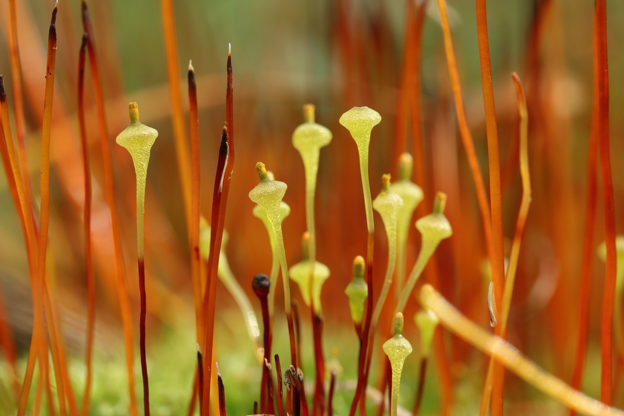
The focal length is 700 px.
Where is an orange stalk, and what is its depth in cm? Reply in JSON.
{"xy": [588, 238], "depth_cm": 4.0}
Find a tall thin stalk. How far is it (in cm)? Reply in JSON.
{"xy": [113, 209], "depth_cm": 3.9}
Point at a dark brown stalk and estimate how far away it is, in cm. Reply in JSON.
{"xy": [219, 230], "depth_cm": 3.5}
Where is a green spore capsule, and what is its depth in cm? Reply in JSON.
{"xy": [141, 160], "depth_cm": 3.5}
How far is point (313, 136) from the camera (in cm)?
3.8
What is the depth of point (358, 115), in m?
0.04
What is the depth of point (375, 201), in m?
0.04
